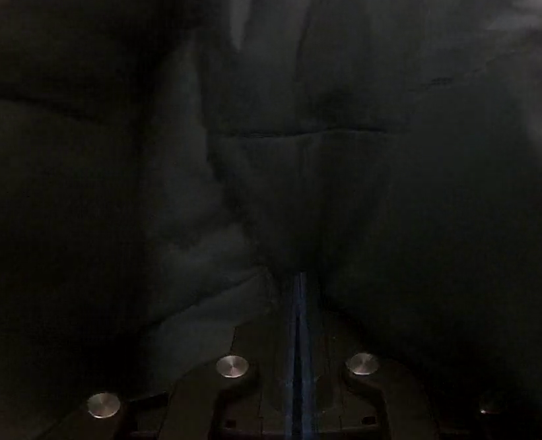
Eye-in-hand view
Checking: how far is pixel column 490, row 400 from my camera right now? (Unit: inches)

2.7 in

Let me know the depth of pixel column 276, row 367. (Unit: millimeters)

84 mm

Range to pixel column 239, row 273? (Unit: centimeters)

12.5 cm

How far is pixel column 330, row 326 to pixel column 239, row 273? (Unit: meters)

0.038 m

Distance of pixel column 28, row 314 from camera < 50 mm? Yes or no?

no

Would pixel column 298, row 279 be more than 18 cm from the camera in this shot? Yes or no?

no

